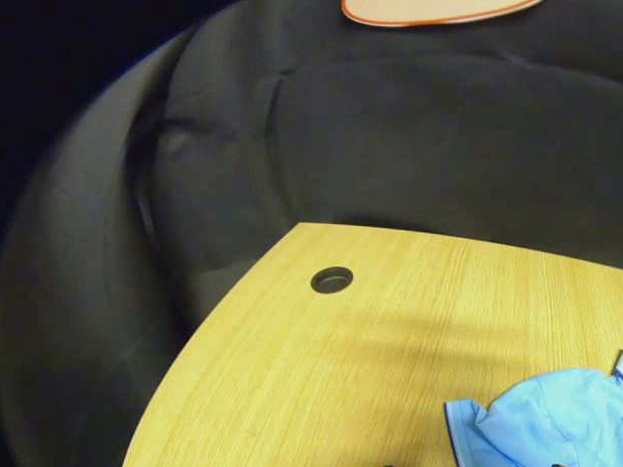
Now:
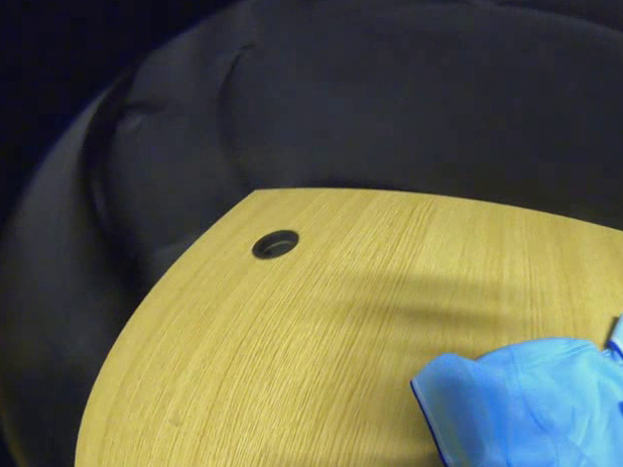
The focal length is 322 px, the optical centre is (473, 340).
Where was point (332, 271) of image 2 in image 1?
[388, 308]
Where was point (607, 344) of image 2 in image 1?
[613, 372]
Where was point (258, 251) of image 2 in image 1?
[315, 285]
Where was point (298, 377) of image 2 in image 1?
[369, 397]
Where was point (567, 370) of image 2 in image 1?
[582, 393]
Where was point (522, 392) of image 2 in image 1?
[548, 411]
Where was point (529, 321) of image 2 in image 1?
[552, 353]
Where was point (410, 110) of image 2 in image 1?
[451, 166]
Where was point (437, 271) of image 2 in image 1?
[476, 311]
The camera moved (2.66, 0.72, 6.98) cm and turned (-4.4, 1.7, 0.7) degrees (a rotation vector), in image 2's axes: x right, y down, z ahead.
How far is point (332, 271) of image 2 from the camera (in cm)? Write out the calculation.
In image 1: (388, 308)
Lens distortion: too large to triangulate
Estimated depth ≈ 28.3 cm
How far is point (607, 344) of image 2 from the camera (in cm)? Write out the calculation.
In image 1: (613, 372)
Lens distortion: too large to triangulate
Estimated depth ≈ 27.2 cm
